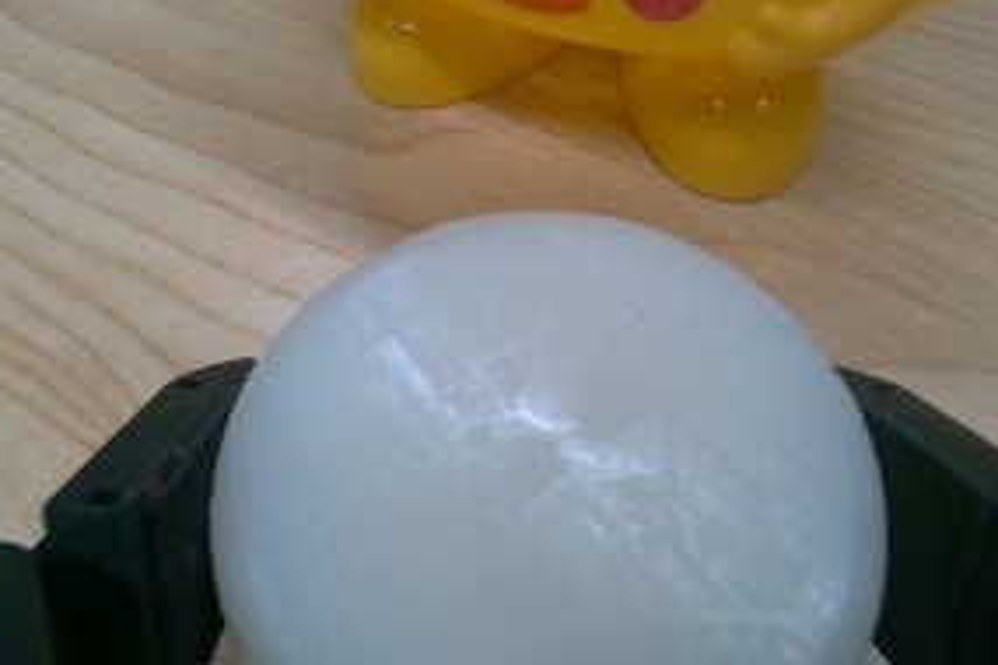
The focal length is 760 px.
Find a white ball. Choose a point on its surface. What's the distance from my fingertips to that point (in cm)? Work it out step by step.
Where the fingertips would meet: pixel (521, 429), depth ≈ 11.2 cm
White ball: pixel (548, 509), depth ≈ 6.3 cm
Ahead = object depth - fingertip depth = 6.3 - 11.2 = -4.9 cm
Right of the fingertips ≈ -0.2 cm
Down from the fingertips ≈ 0.4 cm
Total distance = sqrt(ahead^2 + right^2 + down^2) = sqrt((-4.9)^2 + (-0.2)^2 + 0.4^2) = 4.9 cm
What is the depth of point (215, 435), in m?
0.079
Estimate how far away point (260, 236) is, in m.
0.131
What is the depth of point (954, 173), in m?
0.132
